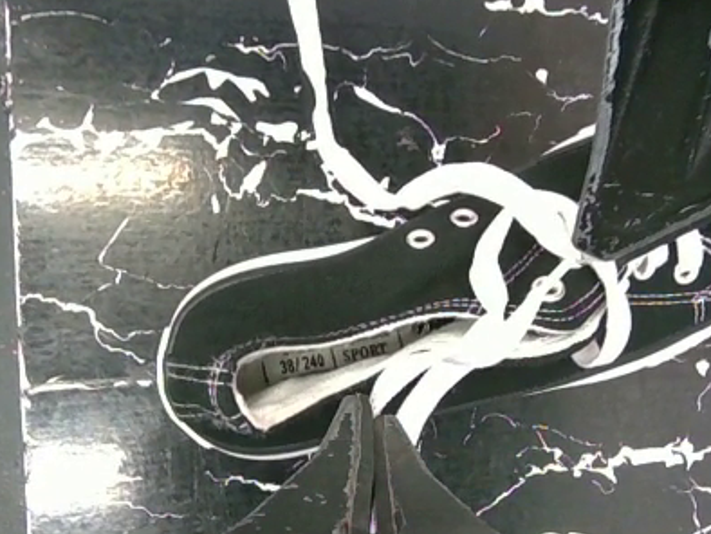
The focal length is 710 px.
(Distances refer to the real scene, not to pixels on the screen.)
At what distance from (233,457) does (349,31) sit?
0.16 m

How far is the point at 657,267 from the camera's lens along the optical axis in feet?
0.80

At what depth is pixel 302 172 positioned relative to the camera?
258 mm

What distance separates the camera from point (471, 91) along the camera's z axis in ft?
0.92

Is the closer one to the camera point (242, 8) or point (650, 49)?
point (650, 49)

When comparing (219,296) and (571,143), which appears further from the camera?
(571,143)

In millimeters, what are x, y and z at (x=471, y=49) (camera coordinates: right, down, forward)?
(46, -85, 285)

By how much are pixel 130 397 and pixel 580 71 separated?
216 mm

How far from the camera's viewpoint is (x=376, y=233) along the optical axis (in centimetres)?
26.0

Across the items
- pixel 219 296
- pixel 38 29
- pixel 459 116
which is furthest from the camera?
pixel 459 116

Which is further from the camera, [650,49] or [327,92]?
[327,92]

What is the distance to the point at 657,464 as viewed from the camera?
270 mm

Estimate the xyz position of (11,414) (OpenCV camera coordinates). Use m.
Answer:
(-0.109, 0.047, 0.222)

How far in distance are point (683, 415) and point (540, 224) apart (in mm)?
133

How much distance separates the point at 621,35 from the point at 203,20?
0.15m

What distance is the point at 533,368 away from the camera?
0.20m

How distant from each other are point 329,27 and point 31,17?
0.10 meters

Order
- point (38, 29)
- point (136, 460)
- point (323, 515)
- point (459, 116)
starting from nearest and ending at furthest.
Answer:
1. point (323, 515)
2. point (136, 460)
3. point (38, 29)
4. point (459, 116)

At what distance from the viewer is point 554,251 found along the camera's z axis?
0.657ft

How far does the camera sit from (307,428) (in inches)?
7.02

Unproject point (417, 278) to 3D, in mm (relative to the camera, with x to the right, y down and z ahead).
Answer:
(18, 4, 208)

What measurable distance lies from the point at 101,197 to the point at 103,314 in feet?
0.13

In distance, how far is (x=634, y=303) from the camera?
24.4 cm
